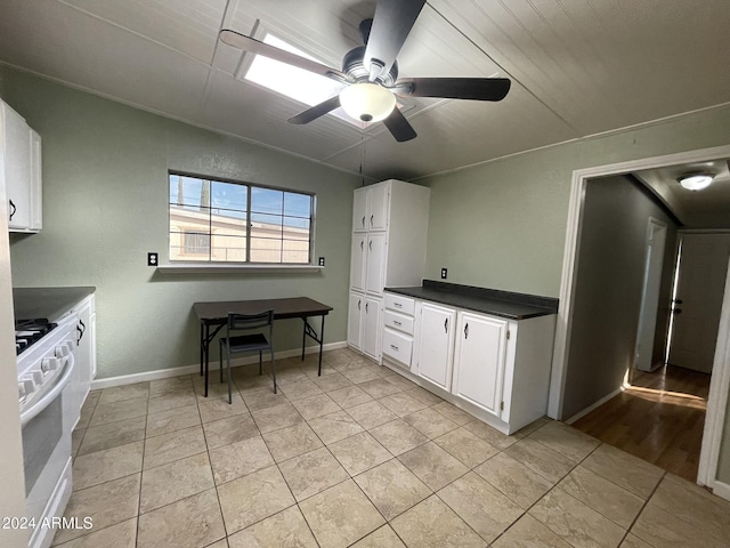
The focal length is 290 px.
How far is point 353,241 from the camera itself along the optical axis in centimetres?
375

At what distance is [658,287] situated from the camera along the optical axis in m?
3.69

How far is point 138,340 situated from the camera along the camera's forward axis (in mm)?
2611

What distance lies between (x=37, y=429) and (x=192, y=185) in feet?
7.66

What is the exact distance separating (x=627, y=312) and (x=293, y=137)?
12.5 ft

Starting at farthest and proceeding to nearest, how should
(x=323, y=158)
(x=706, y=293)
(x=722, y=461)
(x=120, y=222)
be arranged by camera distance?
(x=706, y=293), (x=323, y=158), (x=120, y=222), (x=722, y=461)

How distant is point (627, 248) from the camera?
9.35ft

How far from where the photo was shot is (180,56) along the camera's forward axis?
1733 mm

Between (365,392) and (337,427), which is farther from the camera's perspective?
(365,392)

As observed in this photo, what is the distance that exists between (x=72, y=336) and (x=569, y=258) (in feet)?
11.0

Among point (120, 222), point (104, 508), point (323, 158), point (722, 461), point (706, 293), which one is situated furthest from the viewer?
point (706, 293)

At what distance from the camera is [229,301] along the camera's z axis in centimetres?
299

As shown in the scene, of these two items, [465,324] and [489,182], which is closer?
[465,324]

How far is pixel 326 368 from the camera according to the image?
314 cm

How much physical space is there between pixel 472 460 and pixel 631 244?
8.80 ft

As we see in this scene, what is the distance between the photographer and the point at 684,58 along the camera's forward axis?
1.36 m

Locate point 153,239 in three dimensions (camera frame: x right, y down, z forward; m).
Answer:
(-1.90, -0.31, 2.60)

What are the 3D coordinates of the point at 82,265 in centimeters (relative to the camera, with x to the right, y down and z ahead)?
(-227, -7, 233)

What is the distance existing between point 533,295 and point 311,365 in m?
2.32

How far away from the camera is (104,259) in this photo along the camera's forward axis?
241 cm

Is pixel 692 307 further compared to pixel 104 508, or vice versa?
pixel 692 307

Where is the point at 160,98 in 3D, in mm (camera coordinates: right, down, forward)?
(-1596, -1365, 2254)

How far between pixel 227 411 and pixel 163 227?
67.6 inches
